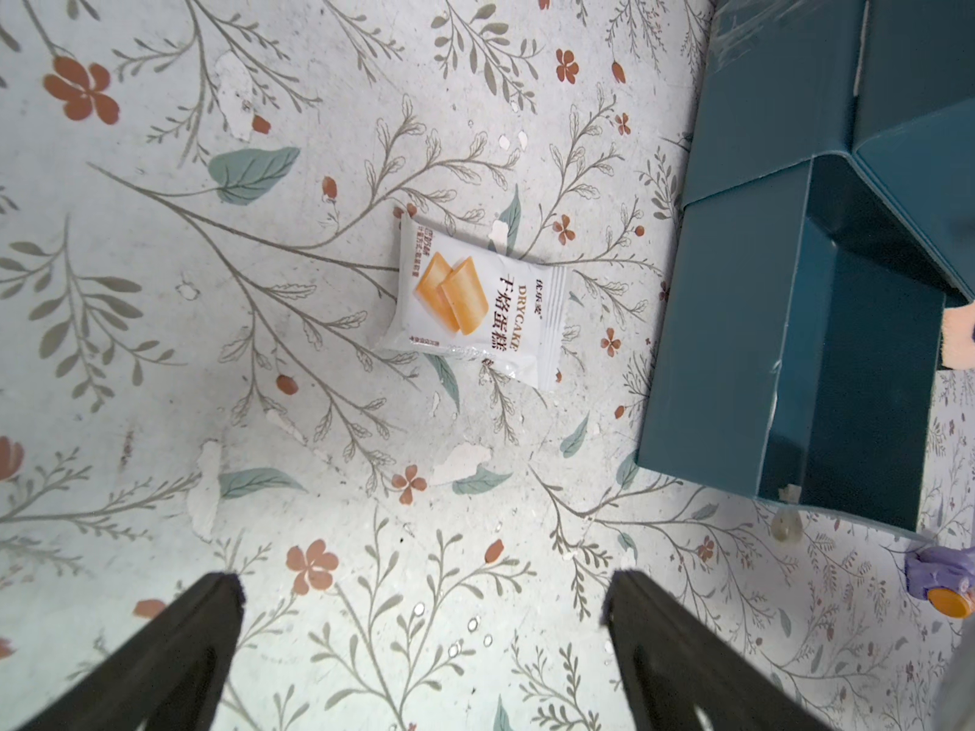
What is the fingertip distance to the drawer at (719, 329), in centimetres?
18.9 centimeters away.
